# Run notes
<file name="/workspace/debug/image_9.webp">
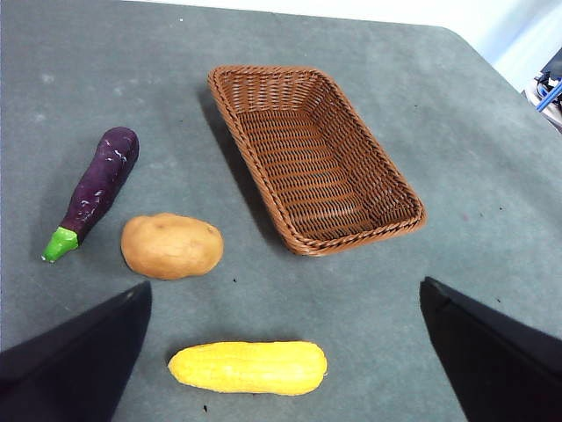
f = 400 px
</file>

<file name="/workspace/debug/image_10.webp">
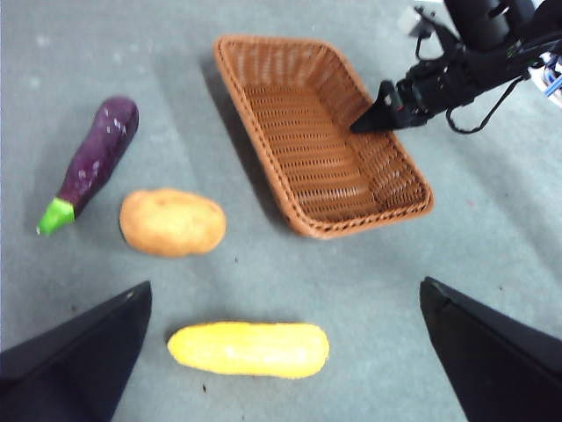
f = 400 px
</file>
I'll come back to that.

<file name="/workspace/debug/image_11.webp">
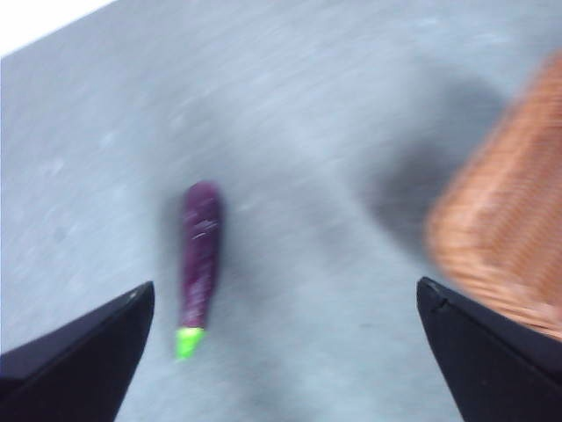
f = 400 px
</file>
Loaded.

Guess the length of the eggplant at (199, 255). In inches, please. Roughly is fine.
7 inches
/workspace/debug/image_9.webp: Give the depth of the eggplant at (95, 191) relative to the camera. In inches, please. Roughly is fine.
15 inches
